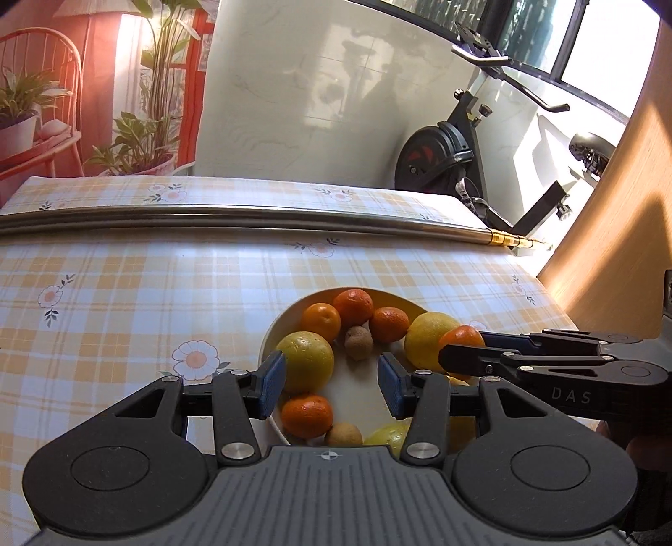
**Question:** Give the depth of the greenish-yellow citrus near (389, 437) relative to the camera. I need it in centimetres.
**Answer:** I'd estimate 19.9 centimetres.

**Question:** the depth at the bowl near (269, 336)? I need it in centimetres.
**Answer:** Roughly 22.8 centimetres from the viewpoint.

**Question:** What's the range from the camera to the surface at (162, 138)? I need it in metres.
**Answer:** Roughly 0.871 metres from the viewpoint.

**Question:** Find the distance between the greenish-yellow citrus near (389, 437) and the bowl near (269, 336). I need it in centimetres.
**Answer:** Roughly 11.4 centimetres in a straight line.

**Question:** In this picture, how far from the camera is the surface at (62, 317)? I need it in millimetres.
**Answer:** The camera is 207 millimetres from the surface at (62, 317).

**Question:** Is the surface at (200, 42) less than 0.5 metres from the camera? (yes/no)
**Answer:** no

